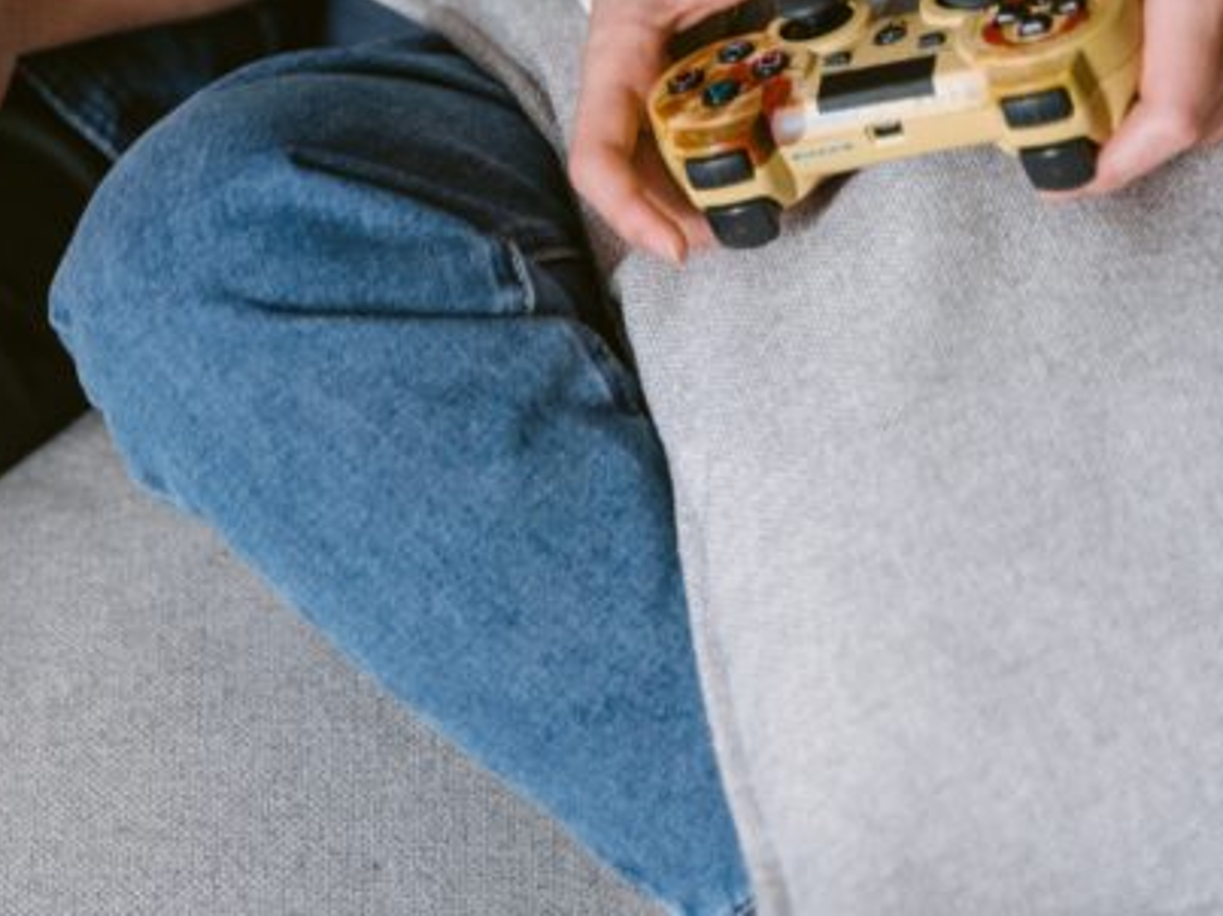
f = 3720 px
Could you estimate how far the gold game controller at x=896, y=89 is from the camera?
1.139 m from the camera.
